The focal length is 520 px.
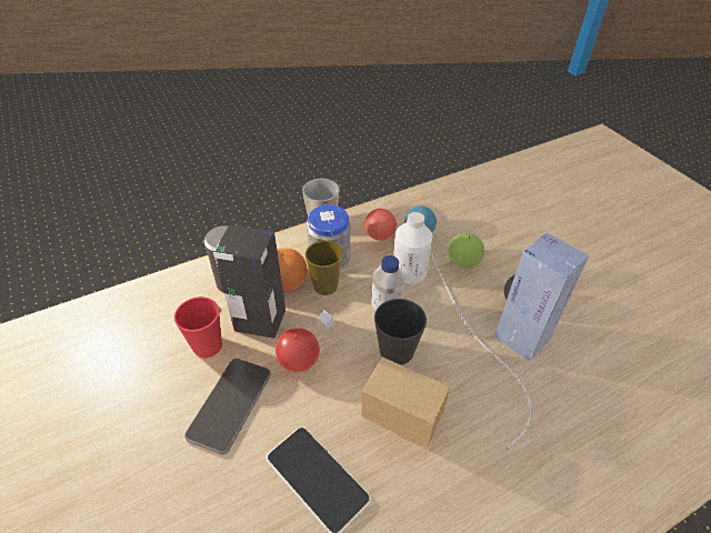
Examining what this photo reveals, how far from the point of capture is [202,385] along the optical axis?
0.851 m

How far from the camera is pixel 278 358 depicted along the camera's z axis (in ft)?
2.760

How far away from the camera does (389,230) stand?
1.055 m

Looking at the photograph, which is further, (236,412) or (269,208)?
(269,208)

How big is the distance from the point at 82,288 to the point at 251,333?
1.384m

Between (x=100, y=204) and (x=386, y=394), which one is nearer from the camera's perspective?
(x=386, y=394)

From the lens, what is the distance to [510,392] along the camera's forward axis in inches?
33.34

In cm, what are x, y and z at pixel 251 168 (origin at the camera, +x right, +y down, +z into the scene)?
(-51.0, -48.3, 255.1)

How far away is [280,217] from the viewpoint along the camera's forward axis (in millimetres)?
2299

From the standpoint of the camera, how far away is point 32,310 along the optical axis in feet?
6.307

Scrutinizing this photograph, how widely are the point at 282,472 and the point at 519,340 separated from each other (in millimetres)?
438

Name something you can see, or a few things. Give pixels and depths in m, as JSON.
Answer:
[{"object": "bottle", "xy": [413, 248], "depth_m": 0.941}, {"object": "jar", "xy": [330, 228], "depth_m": 0.959}, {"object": "cup", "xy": [324, 274], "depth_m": 0.936}]

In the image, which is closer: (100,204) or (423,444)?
(423,444)

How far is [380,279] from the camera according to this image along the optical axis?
0.888 meters

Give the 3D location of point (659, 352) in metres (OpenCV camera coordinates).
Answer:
(0.529, 0.150, 0.904)

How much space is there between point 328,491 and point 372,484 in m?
0.065

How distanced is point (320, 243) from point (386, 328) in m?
0.202

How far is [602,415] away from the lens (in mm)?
819
